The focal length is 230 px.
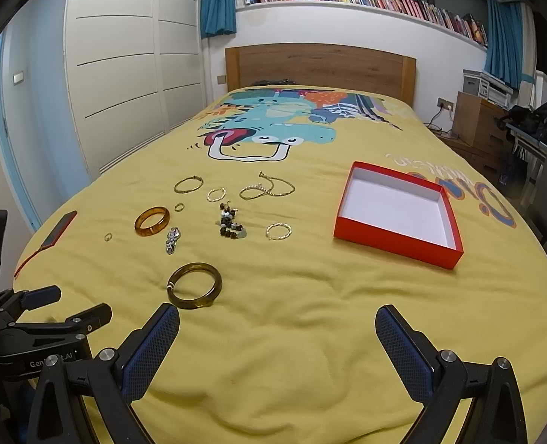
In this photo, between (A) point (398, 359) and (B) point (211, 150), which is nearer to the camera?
(A) point (398, 359)

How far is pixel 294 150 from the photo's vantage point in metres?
0.608

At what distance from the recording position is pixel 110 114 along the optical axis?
92.3 centimetres

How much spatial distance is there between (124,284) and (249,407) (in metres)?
0.255

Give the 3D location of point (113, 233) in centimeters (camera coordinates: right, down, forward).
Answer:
(-32.0, 1.7, 38.4)

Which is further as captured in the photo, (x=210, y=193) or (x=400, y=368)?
(x=210, y=193)

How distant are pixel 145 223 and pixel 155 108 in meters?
1.308

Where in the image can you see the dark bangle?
[194,286]

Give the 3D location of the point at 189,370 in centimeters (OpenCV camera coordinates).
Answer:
(-8.7, 15.0, 18.9)

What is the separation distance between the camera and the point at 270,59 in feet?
5.145

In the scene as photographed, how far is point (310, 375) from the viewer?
0.182m

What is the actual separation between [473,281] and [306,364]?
28.0cm

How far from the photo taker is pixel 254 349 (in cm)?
21.1

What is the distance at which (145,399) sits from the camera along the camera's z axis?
156 millimetres

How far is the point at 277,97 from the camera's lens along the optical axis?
137.0 centimetres

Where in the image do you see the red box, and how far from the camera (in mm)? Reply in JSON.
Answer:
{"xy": [400, 242], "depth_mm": 287}

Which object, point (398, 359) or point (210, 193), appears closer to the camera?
point (398, 359)

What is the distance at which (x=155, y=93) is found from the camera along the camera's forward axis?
1.242 meters

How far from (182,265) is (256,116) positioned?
3.013 ft
